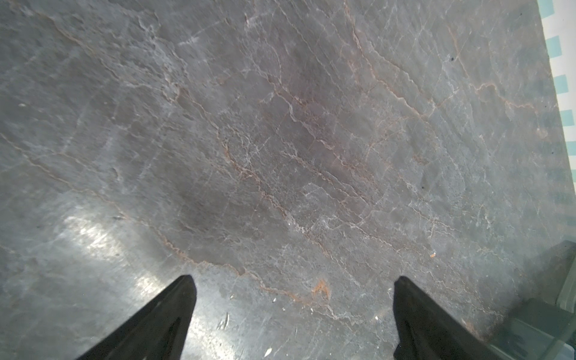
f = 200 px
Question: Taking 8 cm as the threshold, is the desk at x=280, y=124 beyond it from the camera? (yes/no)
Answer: yes

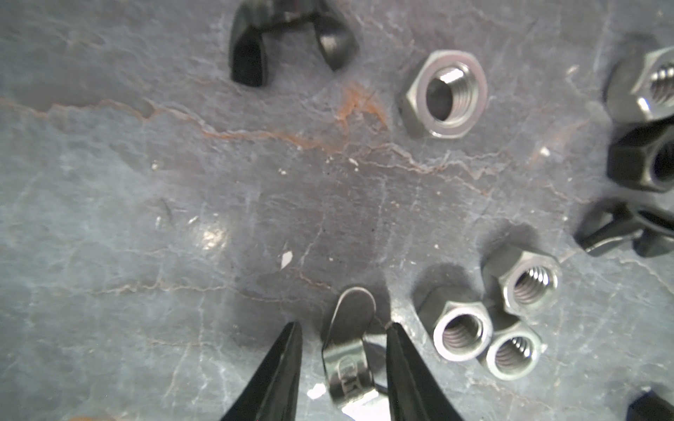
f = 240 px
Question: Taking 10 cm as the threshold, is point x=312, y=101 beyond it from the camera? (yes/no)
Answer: no

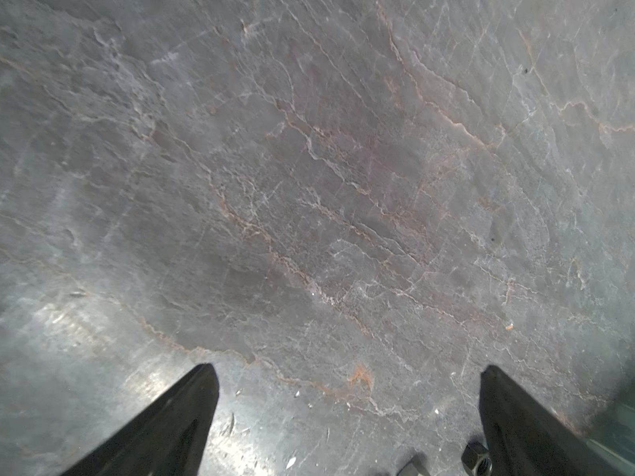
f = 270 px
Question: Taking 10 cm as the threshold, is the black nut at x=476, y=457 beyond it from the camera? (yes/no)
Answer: yes

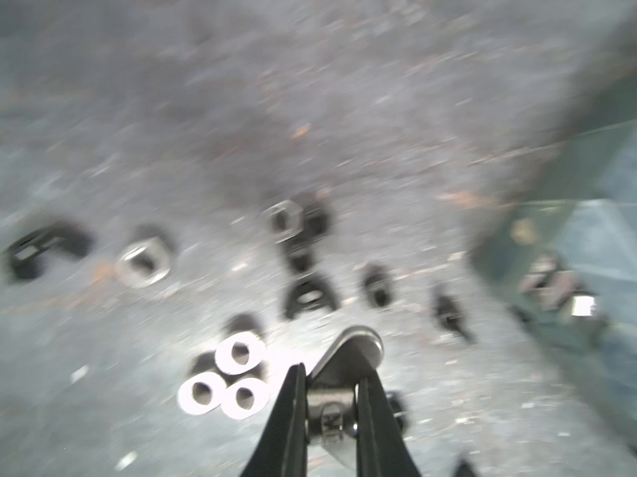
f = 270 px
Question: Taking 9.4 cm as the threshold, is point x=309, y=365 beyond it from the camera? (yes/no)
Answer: yes

